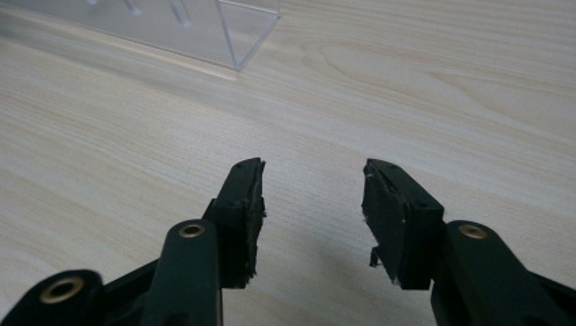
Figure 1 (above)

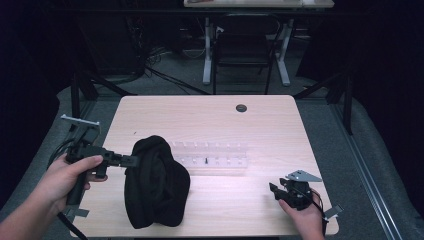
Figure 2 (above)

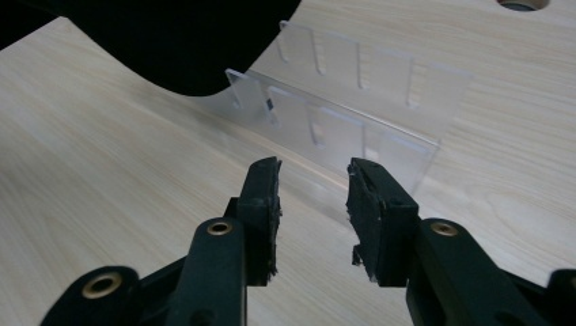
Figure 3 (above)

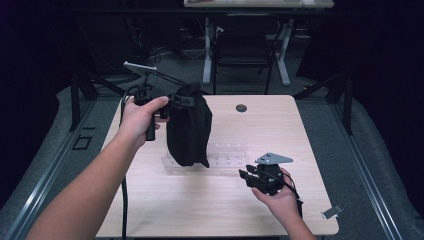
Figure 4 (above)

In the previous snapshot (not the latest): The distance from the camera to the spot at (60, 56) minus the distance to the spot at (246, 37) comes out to 6.4 inches.
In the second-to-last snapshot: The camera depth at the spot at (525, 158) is 8.5 inches.
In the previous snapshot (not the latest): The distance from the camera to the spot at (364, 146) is 7.0 inches.
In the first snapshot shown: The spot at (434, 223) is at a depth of 2.7 inches.
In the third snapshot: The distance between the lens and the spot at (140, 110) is 11.7 inches.
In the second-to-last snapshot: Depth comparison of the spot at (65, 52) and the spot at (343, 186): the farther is the spot at (65, 52).
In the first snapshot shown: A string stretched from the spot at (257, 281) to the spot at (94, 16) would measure 9.1 inches.
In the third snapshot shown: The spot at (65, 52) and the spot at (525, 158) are 20.1 inches apart.
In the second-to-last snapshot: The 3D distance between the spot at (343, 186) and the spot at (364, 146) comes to 2.0 inches.
